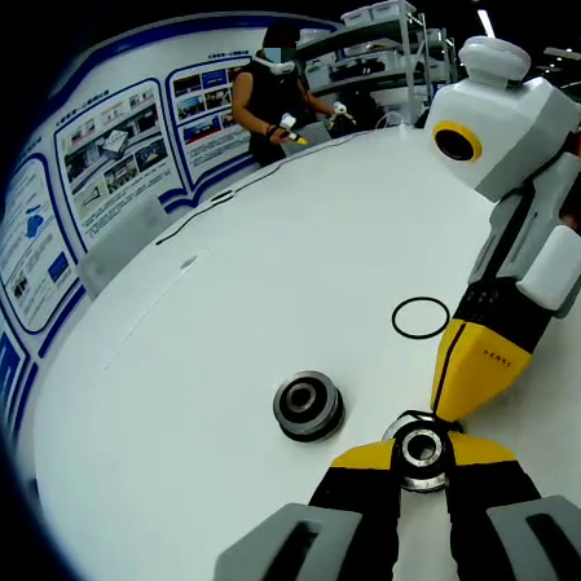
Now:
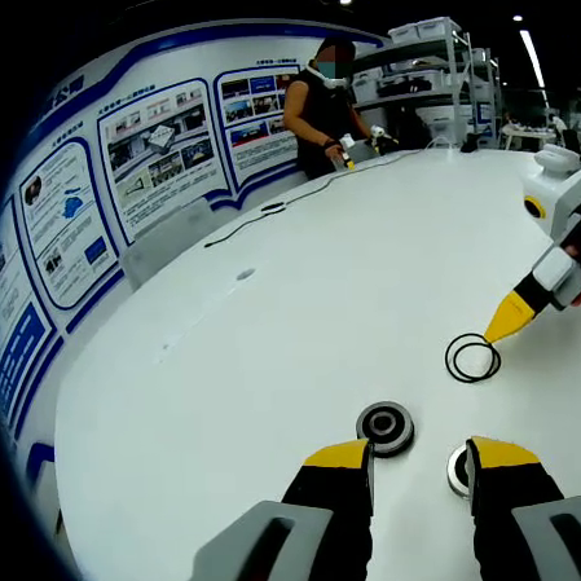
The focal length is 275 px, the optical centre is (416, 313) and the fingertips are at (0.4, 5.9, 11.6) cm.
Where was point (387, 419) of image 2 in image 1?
[306, 392]
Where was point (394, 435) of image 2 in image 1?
[314, 411]
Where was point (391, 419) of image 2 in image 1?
[310, 392]
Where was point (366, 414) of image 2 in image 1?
[285, 388]
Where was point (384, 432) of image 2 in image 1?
[302, 409]
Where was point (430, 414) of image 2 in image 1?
[368, 383]
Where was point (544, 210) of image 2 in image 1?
[480, 143]
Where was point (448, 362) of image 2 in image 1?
[396, 323]
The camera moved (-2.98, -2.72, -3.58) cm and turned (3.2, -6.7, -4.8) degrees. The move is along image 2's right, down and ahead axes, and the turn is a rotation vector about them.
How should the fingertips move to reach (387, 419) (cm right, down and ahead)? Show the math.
In image 1: (306, 392)
Lens distortion: too large to triangulate
Depth by eye ~ 18.9 cm
Right of the camera ~ -2.1 cm
Down from the camera ~ 7.7 cm
Offset = (right, down, depth) - fingertips = (-2.1, 7.7, 18.9) - (0.4, 5.9, 11.6) = (-2.5, 1.8, 7.3) cm
Between the fingers? no
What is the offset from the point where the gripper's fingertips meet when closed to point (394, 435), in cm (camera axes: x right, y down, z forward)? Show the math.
In image 1: (314, 411)
Lens distortion: too large to triangulate
Depth by eye ~ 18.0 cm
Right of the camera ~ -1.6 cm
Down from the camera ~ 8.6 cm
Offset = (right, down, depth) - fingertips = (-1.6, 8.6, 18.0) - (0.4, 5.9, 11.6) = (-2.0, 2.7, 6.4) cm
Between the fingers? no
